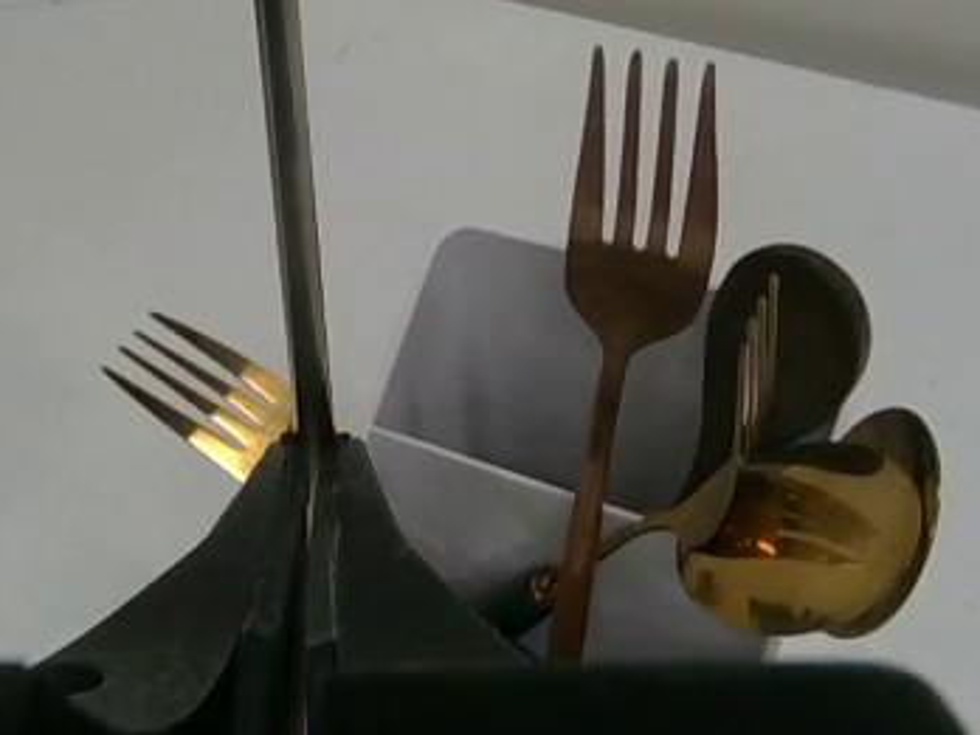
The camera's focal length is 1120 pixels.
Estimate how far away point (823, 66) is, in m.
0.490
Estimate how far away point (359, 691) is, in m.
0.034
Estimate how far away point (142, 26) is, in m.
0.566
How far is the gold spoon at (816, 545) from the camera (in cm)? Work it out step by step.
True span ≈ 4.5 cm
Endpoints: (693, 595), (938, 496)
Span in pixels = sqrt((938 - 693)^2 + (595 - 496)^2) = 264 px
Distance from the camera = focal length * true span / span in pixels = 1120 * 4.5 / 264 = 19.1 cm
